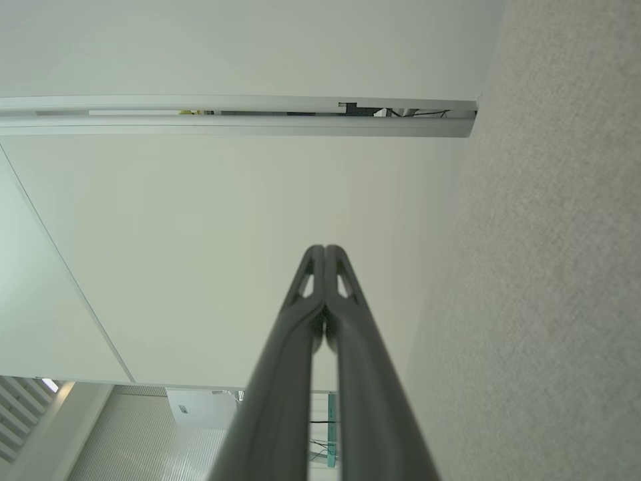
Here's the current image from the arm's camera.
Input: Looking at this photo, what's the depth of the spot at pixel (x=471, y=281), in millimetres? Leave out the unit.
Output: 320
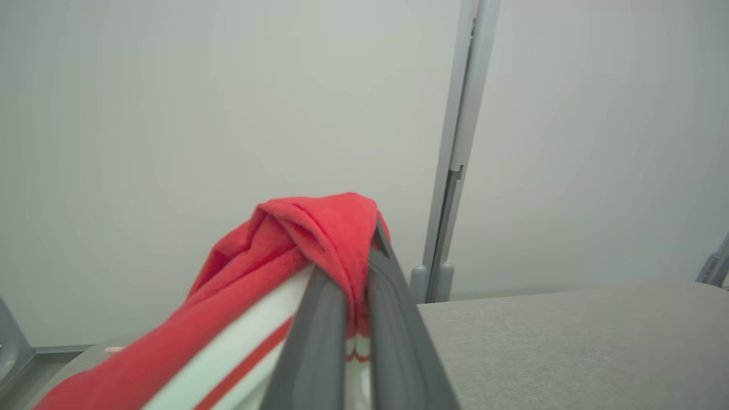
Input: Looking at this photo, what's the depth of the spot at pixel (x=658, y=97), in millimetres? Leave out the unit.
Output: 651
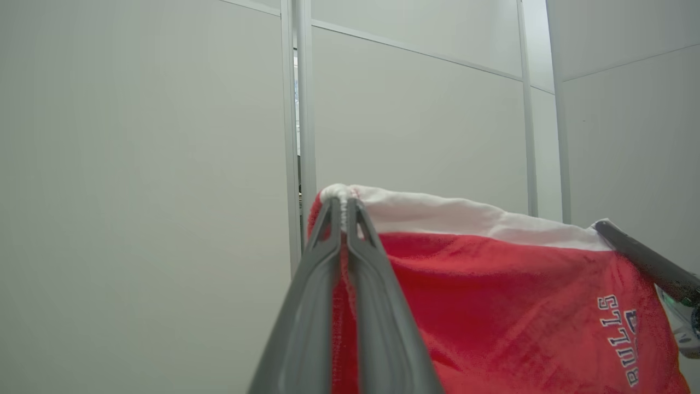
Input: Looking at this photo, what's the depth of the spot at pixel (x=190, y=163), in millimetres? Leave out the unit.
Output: 580
